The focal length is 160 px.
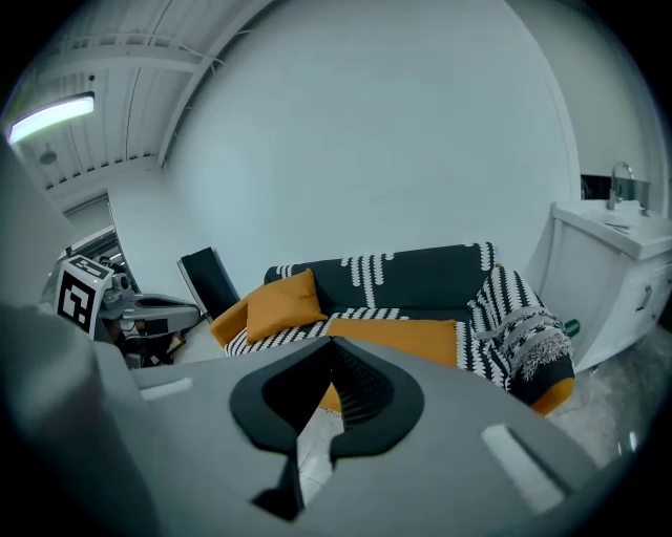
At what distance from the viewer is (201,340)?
165.9 centimetres

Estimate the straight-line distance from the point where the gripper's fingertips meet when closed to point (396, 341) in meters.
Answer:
0.49

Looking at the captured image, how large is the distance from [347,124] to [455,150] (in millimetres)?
509

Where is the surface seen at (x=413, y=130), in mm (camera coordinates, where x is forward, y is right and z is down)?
(516, 338, -592)

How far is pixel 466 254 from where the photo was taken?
1.929ft

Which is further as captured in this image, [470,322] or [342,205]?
[342,205]

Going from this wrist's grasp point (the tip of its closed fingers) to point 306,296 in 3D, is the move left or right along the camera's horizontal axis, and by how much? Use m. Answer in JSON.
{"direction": "left", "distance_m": 0.160}

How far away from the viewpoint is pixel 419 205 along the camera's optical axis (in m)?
0.65

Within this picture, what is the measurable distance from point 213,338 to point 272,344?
5.167 feet

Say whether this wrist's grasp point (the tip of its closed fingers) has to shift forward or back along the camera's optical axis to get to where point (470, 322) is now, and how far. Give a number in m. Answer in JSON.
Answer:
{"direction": "forward", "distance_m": 0.431}

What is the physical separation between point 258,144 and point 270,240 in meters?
0.71

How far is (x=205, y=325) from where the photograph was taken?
1985mm

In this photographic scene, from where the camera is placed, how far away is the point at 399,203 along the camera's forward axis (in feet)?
2.27

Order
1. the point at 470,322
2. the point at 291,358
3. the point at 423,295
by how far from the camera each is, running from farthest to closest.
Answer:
the point at 423,295
the point at 470,322
the point at 291,358

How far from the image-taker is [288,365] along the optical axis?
0.07 meters

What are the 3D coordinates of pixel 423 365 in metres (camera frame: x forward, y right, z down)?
(0.067, 0.045, 0.051)

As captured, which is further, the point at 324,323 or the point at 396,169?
the point at 324,323

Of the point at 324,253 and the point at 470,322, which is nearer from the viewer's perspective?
the point at 470,322

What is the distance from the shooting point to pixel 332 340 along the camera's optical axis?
0.325 ft

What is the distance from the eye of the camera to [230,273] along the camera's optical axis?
1.73m

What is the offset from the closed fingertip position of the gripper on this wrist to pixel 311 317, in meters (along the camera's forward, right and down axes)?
(0.728, -0.124, 0.224)

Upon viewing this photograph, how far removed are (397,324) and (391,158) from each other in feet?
2.35

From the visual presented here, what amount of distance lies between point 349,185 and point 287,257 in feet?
2.29

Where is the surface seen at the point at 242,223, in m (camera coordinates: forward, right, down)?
(1.242, -0.817, -0.376)

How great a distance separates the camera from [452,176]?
538 millimetres

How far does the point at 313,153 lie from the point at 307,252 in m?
0.61

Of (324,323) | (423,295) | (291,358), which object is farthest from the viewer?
(324,323)
